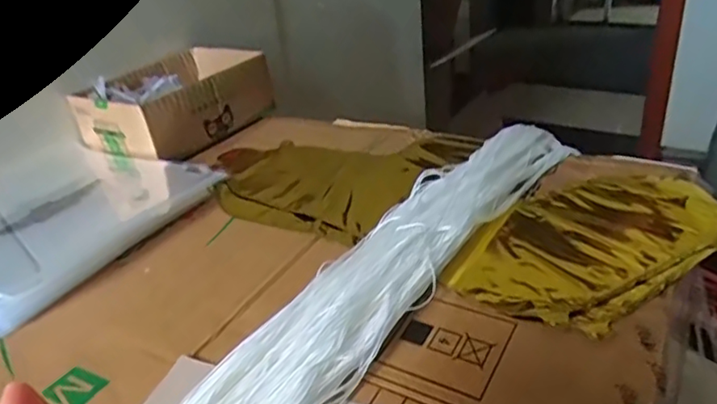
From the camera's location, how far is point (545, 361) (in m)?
0.34

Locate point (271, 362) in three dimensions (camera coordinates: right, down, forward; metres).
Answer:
(-0.047, 0.087, 0.323)

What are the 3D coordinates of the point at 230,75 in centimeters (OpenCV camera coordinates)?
(-14.5, -14.4, 67.3)

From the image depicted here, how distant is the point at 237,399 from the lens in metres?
0.30

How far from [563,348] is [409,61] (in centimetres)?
114.5

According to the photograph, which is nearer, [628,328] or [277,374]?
[277,374]

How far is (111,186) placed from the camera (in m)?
0.66

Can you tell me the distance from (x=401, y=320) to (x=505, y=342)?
0.208 feet

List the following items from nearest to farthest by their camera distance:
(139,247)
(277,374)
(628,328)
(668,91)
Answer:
(277,374)
(628,328)
(139,247)
(668,91)

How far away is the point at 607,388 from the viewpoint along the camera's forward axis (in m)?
0.32

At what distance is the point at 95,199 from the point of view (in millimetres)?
657

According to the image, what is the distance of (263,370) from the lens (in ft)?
1.05

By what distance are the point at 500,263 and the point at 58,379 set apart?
294 mm

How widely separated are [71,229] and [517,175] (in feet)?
1.55

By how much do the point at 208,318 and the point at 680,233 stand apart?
33.7 cm

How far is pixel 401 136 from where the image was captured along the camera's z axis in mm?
617

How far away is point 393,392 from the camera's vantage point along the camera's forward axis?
0.33 meters

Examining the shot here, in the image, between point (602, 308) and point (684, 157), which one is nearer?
point (602, 308)

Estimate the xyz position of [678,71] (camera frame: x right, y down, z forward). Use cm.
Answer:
(100.3, -40.9, 185.5)

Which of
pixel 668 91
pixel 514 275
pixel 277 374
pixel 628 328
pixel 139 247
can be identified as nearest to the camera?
pixel 277 374

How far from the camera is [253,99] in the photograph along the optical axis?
27.59 inches

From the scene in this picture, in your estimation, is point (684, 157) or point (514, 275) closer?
point (514, 275)

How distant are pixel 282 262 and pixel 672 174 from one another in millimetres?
331
